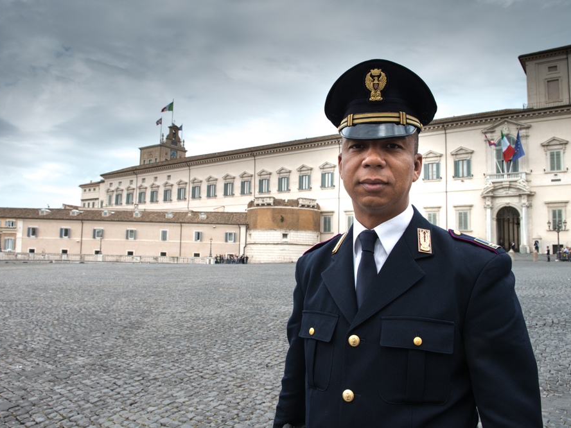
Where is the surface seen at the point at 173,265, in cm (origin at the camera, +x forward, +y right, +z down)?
(2839, -762, 352)

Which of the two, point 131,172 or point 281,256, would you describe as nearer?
point 281,256

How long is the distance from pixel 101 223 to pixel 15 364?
123 ft

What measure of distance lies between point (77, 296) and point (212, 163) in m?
38.8

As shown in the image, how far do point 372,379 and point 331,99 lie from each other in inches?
41.6

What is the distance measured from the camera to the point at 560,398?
3.61 m

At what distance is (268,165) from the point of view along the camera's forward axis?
4348cm

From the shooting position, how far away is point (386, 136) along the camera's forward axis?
143 cm

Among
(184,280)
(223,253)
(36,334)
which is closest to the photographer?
(36,334)

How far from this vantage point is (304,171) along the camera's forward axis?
41145mm

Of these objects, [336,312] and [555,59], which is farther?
[555,59]

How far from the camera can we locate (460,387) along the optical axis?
1.33m

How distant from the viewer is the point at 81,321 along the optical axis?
6.74 m

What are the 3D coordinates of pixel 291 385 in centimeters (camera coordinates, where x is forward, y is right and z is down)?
(166, 2, 68)

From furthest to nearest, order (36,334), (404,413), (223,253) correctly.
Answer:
(223,253) > (36,334) > (404,413)

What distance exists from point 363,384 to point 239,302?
7924 mm

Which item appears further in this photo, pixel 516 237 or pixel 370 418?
pixel 516 237

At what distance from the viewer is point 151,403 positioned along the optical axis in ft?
11.6

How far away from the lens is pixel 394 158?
4.74ft

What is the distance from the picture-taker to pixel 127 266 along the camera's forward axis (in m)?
26.3

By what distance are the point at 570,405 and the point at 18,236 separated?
4437 cm

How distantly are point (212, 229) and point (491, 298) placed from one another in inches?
1512

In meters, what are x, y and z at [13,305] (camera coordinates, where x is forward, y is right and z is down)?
(8.34, -5.44, 1.82)
